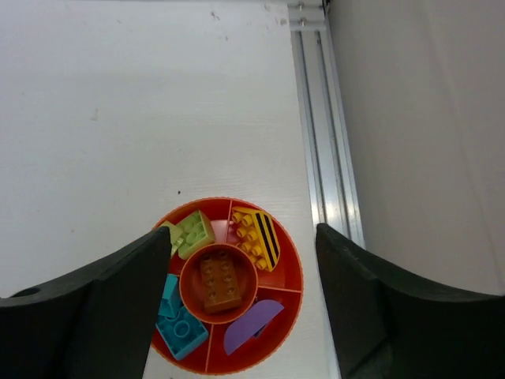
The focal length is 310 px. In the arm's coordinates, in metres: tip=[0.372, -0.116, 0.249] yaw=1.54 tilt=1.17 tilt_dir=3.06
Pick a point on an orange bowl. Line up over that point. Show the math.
Orange bowl: at (193, 291)
Spot straight below the gripper: (234, 255)
Offset right in the picture ≈ -0.033 m
Offset up in the picture ≈ -0.029 m
Picture right, in the arm's axes = (cos(yaw), sin(yaw)) = (cos(1.54), sin(1.54)) = (0.031, 1.000)
Picture up, in the arm's axes = (-sin(yaw), cos(yaw)) = (-1.000, 0.031)
Move = offset right · picture right + offset up · picture up = -0.033 · (0.031, 1.000) + (-0.029) · (-1.000, 0.031) = (0.028, -0.034) m
Target = tip + move = (0.372, -0.116) + (0.028, -0.034) = (0.400, -0.150) m
Length of the move = √(0.028² + (-0.034)²) = 0.044 m
Lined up before moving (within 0.02 m)? 0.044 ≥ 0.02, so no
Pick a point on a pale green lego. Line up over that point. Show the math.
Pale green lego: at (197, 236)
Spot straight below the gripper: (234, 255)
Offset right in the picture ≈ -0.032 m
Offset up in the picture ≈ 0.017 m
Picture right, in the arm's axes = (cos(yaw), sin(yaw)) = (cos(1.54), sin(1.54)) = (0.031, 1.000)
Picture up, in the arm's axes = (-sin(yaw), cos(yaw)) = (-1.000, 0.031)
Move = offset right · picture right + offset up · picture up = -0.032 · (0.031, 1.000) + 0.017 · (-1.000, 0.031) = (-0.018, -0.031) m
Target = tip + move = (0.372, -0.116) + (-0.018, -0.031) = (0.354, -0.147) m
Length of the move = √((-0.018)² + (-0.031)²) = 0.036 m
Lined up before moving (within 0.02 m)? 0.036 ≥ 0.02, so no
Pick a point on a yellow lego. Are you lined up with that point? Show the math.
Yellow lego: at (258, 242)
Spot straight below the gripper: (234, 255)
Offset right in the picture ≈ 0.022 m
Offset up in the picture ≈ 0.012 m
Picture right, in the arm's axes = (cos(yaw), sin(yaw)) = (cos(1.54), sin(1.54)) = (0.031, 1.000)
Picture up, in the arm's axes = (-sin(yaw), cos(yaw)) = (-1.000, 0.031)
Move = offset right · picture right + offset up · picture up = 0.022 · (0.031, 1.000) + 0.012 · (-1.000, 0.031) = (-0.011, 0.022) m
Target = tip + move = (0.372, -0.116) + (-0.011, 0.022) = (0.361, -0.094) m
Length of the move = √((-0.011)² + 0.022²) = 0.025 m
Lined up (within 0.02 m)? 0.025 ≥ 0.02, so no
